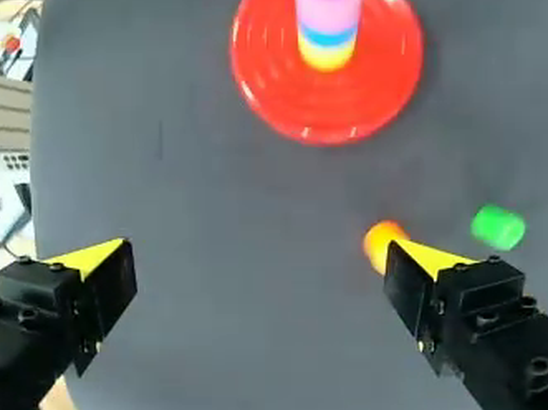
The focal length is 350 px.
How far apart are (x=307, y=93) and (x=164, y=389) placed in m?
0.382

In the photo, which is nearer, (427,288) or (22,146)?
(427,288)

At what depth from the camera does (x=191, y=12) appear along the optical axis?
0.972 feet

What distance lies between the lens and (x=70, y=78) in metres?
0.332

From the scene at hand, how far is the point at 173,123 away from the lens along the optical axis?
12.56 inches

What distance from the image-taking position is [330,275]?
319 mm

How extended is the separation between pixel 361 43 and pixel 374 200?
0.136 m

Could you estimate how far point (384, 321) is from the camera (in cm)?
32.0

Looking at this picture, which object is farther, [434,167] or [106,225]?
[106,225]

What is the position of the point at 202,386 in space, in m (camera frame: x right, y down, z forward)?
(-0.080, 0.219, 0.370)

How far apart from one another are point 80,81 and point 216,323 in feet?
0.981

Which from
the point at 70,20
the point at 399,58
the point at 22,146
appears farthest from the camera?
the point at 22,146

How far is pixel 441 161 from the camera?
288 mm

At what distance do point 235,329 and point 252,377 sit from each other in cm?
6.6

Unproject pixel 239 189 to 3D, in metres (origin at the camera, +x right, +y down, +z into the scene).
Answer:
(-0.032, -0.014, 0.319)

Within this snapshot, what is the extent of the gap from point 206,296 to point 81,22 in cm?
33.3

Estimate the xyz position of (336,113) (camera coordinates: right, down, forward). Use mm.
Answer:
(51, -73, 273)

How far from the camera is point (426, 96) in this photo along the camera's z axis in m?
0.280

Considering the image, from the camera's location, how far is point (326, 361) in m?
0.337

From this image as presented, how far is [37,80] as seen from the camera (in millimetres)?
338

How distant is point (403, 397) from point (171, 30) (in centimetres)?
46.4

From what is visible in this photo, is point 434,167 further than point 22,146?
No

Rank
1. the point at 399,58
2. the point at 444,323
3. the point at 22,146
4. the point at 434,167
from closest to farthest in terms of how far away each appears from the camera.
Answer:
1. the point at 444,323
2. the point at 399,58
3. the point at 434,167
4. the point at 22,146
